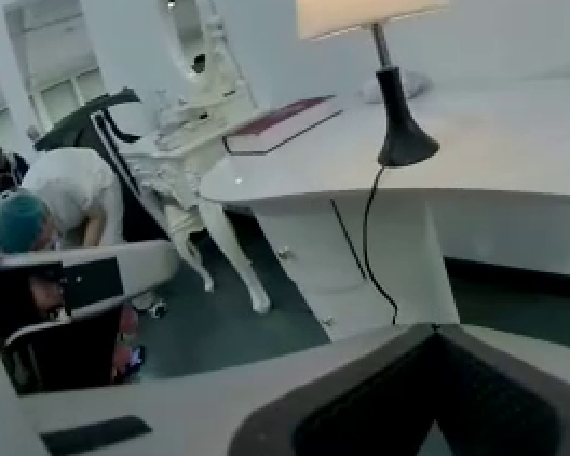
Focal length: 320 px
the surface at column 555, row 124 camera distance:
13.8 inches
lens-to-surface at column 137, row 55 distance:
81.3 inches
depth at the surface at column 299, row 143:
29.3 inches
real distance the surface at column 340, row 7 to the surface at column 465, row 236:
37.8 inches
